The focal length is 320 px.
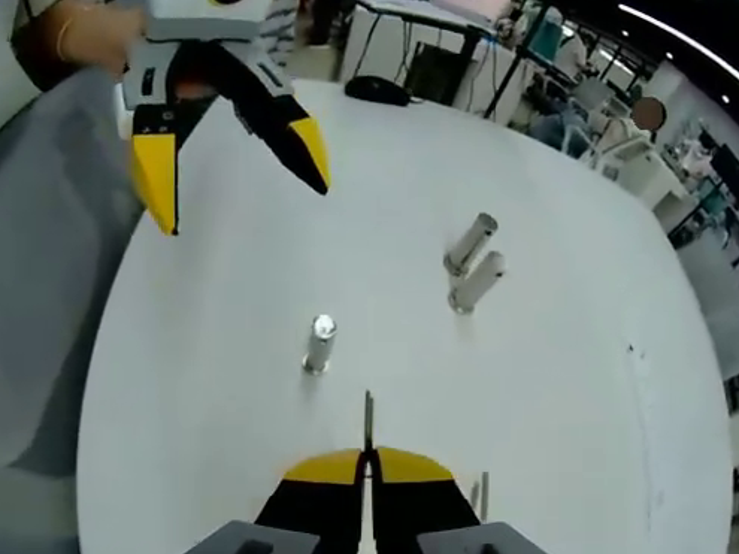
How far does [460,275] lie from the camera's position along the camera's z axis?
292 millimetres

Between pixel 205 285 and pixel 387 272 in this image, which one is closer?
pixel 205 285

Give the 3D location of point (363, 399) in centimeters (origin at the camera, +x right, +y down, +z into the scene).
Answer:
(-0.4, 8.4, 20.6)

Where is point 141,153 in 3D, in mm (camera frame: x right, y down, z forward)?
(-94, -55, 100)

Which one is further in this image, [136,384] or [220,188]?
[220,188]

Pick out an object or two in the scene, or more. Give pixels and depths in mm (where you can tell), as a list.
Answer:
- thin metal cotter pin [369,417]
- lone upright steel pin [317,344]: 168 mm

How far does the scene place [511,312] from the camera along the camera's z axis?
283 millimetres

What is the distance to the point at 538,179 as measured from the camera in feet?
1.538

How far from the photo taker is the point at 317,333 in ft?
0.520

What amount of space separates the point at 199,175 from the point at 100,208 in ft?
0.369

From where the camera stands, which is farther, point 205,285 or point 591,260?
point 591,260

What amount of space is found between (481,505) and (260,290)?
9.26 inches

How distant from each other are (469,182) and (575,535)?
0.421 meters

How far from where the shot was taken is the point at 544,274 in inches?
13.03

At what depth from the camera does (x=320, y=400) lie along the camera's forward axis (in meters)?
0.198

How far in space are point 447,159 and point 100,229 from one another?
16.88 inches

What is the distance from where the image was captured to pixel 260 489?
0.508 feet

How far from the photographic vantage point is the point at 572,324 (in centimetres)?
30.1
